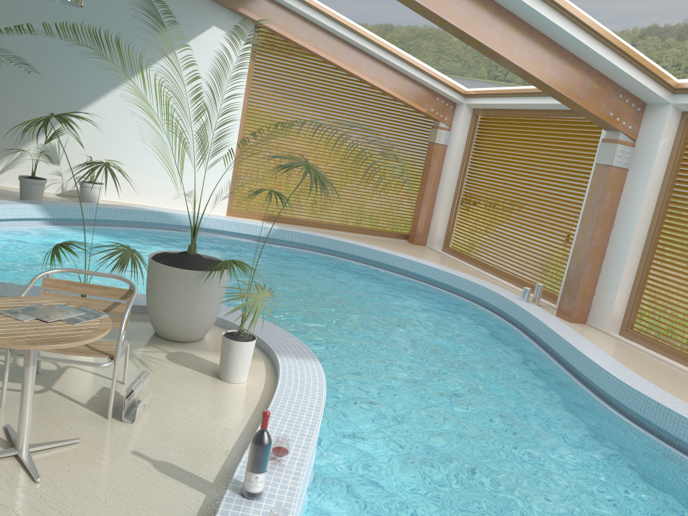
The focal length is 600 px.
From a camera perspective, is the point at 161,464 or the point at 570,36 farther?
the point at 570,36

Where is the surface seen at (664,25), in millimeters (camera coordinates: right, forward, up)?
(7771, 14431, 5622)

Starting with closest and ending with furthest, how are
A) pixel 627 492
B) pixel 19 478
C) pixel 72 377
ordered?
pixel 19 478 < pixel 72 377 < pixel 627 492

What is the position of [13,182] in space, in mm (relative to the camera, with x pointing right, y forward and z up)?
(-5734, 10325, 1310)

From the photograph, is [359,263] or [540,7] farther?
[359,263]

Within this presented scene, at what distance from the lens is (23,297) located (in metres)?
3.12

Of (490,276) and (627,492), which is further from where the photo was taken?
(490,276)

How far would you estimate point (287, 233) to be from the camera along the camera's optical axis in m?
11.1

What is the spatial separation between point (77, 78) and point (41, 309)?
8583 mm

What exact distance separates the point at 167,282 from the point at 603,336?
5.82m

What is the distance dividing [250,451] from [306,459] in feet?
1.87

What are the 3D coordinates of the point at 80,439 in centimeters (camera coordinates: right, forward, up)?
(-143, 323, -98)

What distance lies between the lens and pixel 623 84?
7524mm

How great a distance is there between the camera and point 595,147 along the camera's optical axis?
9.25 metres

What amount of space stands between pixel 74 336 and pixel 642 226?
23.7 ft

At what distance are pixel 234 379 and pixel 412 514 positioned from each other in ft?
5.06

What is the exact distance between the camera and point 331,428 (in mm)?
4454

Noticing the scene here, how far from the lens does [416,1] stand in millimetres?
6479

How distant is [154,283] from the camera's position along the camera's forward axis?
427 centimetres

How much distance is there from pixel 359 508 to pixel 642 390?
3468 millimetres

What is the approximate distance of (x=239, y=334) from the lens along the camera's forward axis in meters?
4.30

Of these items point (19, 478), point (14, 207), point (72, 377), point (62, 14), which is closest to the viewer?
point (19, 478)

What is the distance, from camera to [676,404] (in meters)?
5.42
